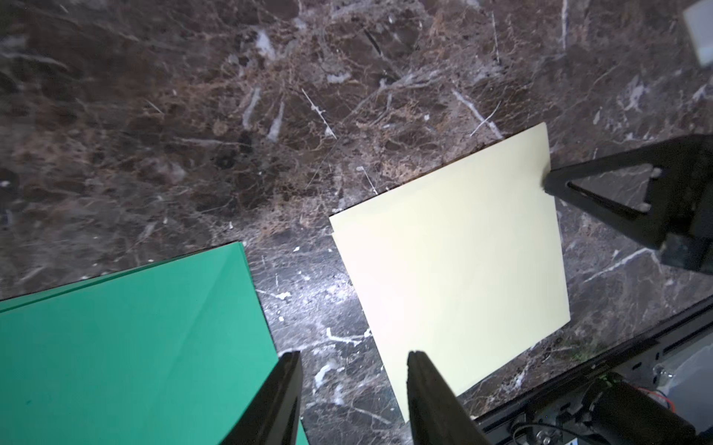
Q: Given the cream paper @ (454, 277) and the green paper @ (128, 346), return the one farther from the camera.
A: The cream paper.
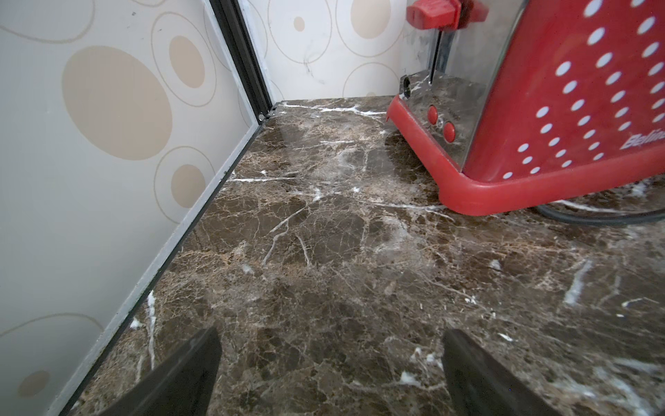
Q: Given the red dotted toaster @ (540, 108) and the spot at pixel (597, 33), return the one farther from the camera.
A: The red dotted toaster @ (540, 108).
